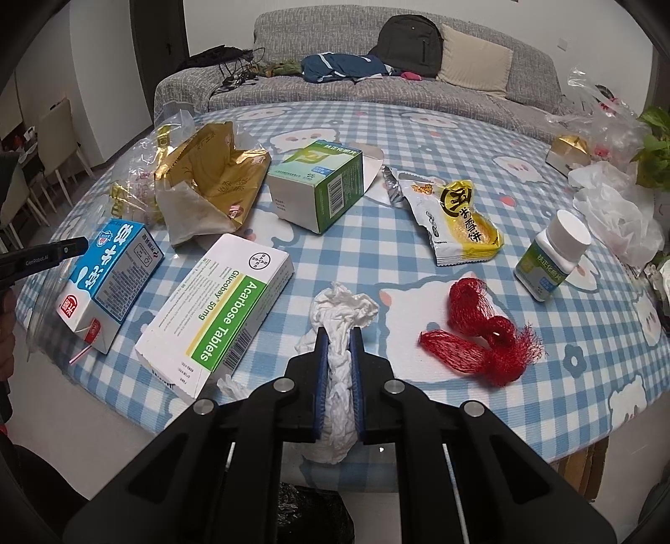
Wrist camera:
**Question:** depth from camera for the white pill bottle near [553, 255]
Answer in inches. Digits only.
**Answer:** 5.6

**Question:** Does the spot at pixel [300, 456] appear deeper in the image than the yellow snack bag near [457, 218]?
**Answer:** Nope.

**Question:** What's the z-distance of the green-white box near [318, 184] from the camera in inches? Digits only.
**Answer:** 7.0

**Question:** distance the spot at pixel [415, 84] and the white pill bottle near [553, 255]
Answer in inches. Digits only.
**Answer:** 41.3

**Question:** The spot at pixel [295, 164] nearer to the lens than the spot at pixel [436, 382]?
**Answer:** Nope.

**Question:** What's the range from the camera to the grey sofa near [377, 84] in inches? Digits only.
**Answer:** 32.7

